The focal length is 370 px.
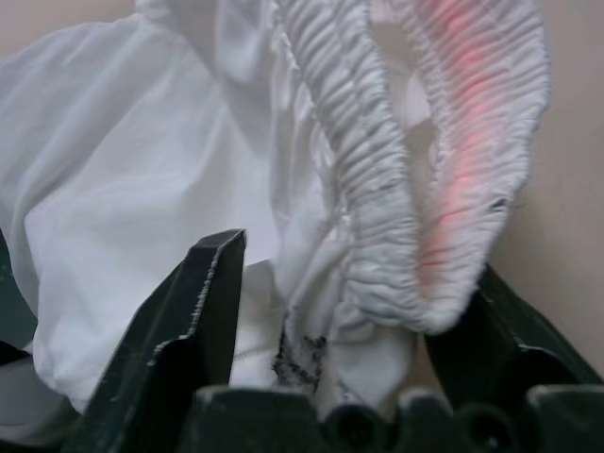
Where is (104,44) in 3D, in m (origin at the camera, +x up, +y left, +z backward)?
(0.094, 0.101, -0.192)

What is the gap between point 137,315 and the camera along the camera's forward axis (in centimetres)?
6.7

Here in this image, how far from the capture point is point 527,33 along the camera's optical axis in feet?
0.207

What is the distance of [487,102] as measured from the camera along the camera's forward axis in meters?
0.066

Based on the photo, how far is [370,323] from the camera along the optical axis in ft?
0.215

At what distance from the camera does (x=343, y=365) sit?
0.071m

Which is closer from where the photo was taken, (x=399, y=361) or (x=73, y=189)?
(x=399, y=361)

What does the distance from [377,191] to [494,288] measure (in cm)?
2.6

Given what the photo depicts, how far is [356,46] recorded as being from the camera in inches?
2.46

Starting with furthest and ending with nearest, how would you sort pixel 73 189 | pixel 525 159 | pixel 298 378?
pixel 73 189 > pixel 298 378 > pixel 525 159

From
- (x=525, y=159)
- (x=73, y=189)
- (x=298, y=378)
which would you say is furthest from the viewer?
(x=73, y=189)

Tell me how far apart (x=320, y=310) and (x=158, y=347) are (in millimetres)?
33

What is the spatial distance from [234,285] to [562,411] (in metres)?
0.058

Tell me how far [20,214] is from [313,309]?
6.66 inches

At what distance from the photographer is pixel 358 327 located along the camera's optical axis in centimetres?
6.6

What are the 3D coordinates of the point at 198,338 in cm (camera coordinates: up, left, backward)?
(-1.8, 1.6, -6.0)

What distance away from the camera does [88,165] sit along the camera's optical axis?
16.8cm

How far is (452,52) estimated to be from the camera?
0.070 m

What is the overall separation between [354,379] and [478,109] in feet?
0.181

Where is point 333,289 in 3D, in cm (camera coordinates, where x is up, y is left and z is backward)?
(-1.2, -0.7, -7.3)

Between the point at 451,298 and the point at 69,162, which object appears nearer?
the point at 451,298

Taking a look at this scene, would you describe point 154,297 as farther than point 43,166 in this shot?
No

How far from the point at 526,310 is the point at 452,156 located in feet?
0.097
